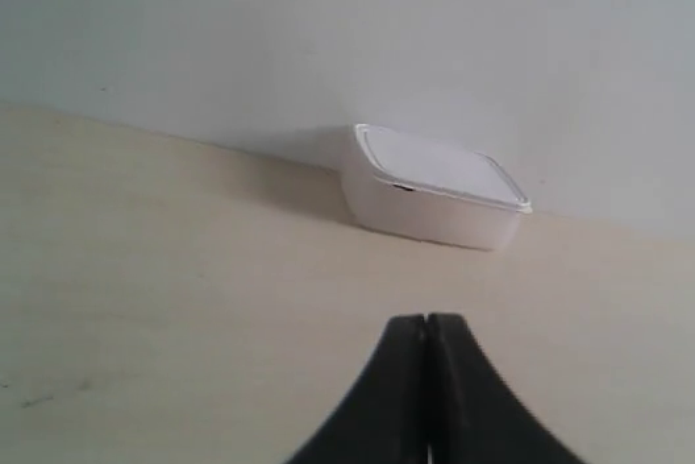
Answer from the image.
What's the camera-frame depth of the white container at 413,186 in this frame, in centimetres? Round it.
approx. 61 cm
